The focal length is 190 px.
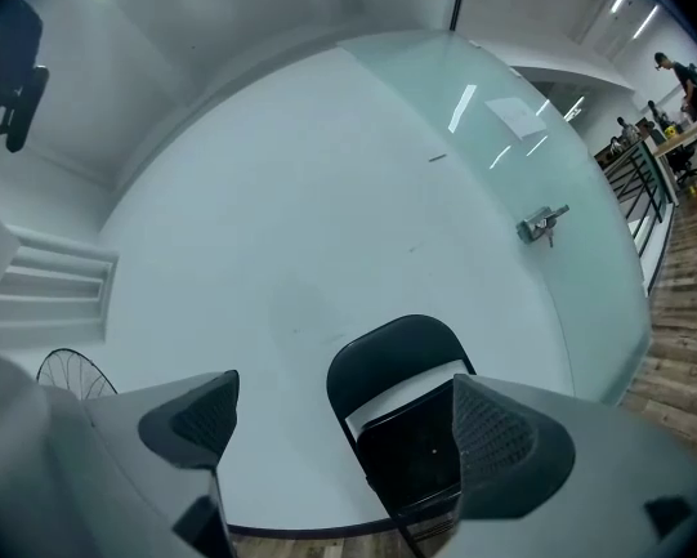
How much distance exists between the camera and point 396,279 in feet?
2.109

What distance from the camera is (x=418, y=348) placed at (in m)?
0.574

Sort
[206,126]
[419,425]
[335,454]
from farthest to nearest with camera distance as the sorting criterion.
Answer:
[206,126] > [335,454] > [419,425]

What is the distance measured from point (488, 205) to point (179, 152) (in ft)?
5.486

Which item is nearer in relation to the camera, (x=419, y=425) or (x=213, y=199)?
(x=419, y=425)

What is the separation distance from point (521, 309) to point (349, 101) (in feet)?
3.774

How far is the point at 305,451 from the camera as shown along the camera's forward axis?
1.953 ft

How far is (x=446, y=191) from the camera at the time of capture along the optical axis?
65.6 centimetres

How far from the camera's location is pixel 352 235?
674 mm

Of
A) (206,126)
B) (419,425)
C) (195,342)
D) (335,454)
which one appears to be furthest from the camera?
(206,126)

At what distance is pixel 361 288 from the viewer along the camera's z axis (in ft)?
2.136

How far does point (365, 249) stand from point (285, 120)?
0.762 m

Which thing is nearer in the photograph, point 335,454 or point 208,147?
point 335,454

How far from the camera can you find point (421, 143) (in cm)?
68.4

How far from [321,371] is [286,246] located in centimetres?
46.5

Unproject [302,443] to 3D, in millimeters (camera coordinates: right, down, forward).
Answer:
(-173, 634, 601)

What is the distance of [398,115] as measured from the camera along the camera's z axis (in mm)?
709

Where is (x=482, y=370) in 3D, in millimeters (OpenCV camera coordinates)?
(472, 317, 572)

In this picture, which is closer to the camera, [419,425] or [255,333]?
[419,425]

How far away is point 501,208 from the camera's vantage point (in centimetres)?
62.7

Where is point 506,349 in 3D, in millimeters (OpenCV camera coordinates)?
(570, 250, 569)

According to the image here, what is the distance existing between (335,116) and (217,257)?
0.814 m

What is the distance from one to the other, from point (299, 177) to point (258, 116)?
52.7 centimetres
